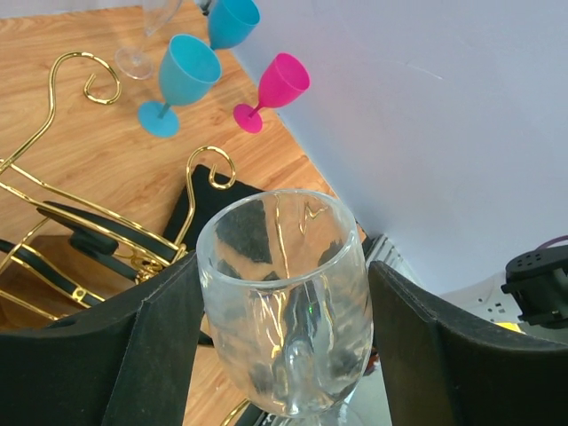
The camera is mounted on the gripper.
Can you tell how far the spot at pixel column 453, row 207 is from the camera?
approximately 31.0 inches
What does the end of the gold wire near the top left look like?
It curls around into a spiral hook shape.
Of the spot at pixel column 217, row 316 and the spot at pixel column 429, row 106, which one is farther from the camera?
the spot at pixel column 429, row 106
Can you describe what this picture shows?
A gripper with dark fingers holds a clear glass near a gold wire rack, with blue and pink goblets standing or lying farther back.
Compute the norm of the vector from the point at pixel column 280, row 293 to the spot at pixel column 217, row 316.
approximately 1.1 inches
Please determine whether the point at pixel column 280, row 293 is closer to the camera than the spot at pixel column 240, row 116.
yes
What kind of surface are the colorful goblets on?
A light brown wood-grain surface
